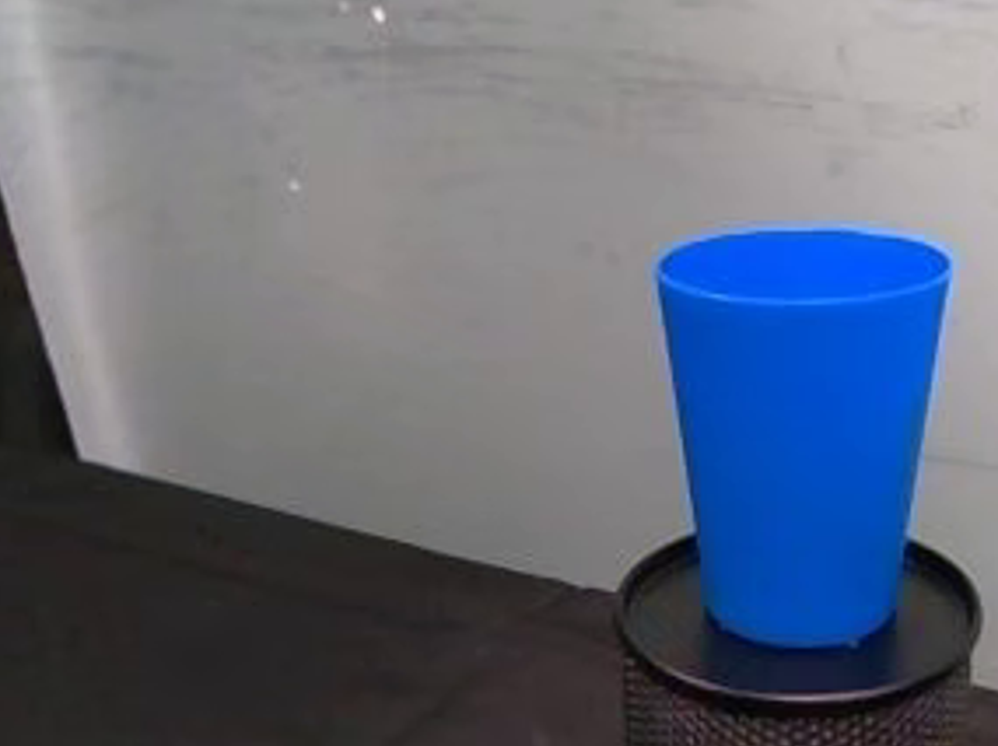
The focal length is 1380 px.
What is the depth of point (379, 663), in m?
0.48
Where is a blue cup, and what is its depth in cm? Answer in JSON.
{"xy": [807, 330], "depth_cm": 26.5}
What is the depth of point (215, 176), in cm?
95.5
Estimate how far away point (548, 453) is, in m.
0.91
